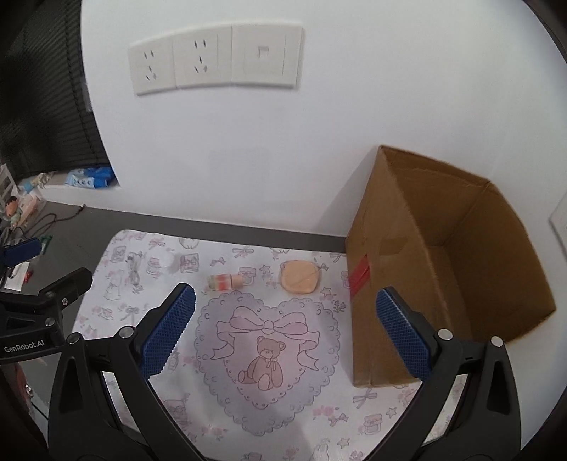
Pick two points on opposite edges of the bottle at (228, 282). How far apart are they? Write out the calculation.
Physical size ≈ 6.2 cm
Opposite edges: (208, 282), (246, 282)
Size in the image = 246 - 208 = 38 px
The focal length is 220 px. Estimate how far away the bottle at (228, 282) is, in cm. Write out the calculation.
Depth = focal length * physical size / size in the image = 220 * 6.2 / 38 = 35.9 cm
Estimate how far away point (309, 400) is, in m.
0.24
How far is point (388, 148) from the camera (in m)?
0.28
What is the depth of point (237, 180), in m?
0.36
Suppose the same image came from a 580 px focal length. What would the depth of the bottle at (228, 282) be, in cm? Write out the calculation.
Depth = focal length * physical size / size in the image = 580 * 6.2 / 38 = 94.6 cm
